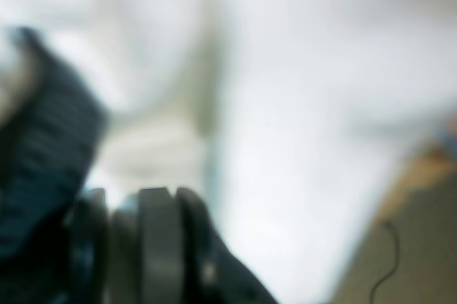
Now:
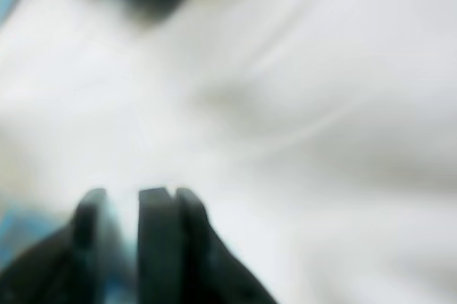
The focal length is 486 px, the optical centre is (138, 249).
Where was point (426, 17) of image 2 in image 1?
out of view
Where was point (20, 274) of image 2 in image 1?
on the gripper
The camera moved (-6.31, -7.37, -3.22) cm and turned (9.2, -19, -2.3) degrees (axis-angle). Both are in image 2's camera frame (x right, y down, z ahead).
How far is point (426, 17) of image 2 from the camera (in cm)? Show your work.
Same point in image 1: out of view, so can't triangulate
Depth ≈ 17.4 cm
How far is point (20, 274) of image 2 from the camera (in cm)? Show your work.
Same point in image 1: it moves with the camera, so can't triangulate
Depth ≈ 9.2 cm
